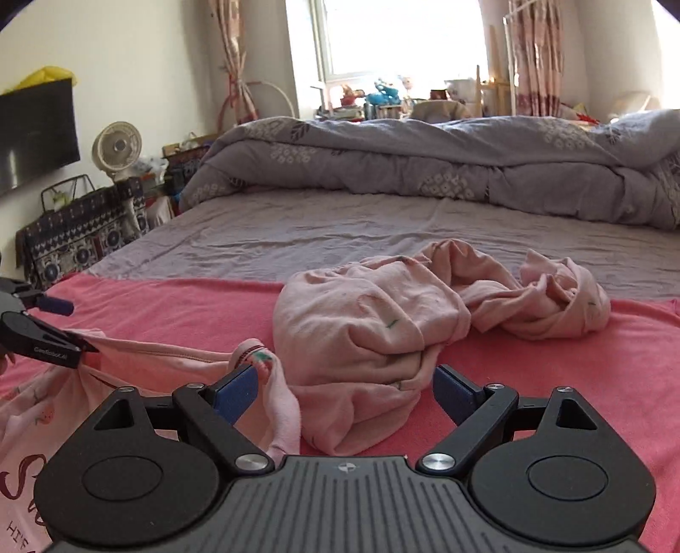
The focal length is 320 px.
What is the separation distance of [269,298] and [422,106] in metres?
1.477

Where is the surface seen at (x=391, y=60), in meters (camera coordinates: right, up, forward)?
(0.405, 2.107, 2.299)

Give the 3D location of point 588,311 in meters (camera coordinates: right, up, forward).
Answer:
(0.245, -0.018, 0.255)

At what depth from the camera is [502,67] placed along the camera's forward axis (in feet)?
5.060

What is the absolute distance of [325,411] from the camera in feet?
0.657

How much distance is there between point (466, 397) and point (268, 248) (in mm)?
502

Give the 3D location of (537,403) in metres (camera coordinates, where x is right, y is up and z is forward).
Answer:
(0.058, -0.034, 0.080)

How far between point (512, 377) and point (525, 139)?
0.668 meters

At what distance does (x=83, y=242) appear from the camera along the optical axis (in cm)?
115.3

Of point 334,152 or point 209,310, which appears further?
point 334,152

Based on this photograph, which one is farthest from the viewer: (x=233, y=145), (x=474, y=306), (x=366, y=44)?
(x=366, y=44)

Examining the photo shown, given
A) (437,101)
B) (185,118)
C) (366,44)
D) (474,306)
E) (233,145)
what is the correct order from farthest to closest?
(366,44)
(185,118)
(437,101)
(233,145)
(474,306)

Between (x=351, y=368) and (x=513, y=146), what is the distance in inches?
28.47

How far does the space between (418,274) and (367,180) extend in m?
0.564

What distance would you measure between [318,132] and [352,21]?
2.483m

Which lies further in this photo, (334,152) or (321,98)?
(321,98)

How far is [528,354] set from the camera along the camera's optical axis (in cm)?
26.7

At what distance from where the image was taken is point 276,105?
7.124 ft

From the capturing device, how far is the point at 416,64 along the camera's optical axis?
221.9 centimetres

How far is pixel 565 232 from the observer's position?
0.530 m

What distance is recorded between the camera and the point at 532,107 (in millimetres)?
1478

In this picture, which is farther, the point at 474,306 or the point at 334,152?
the point at 334,152

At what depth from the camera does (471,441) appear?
0.064 meters
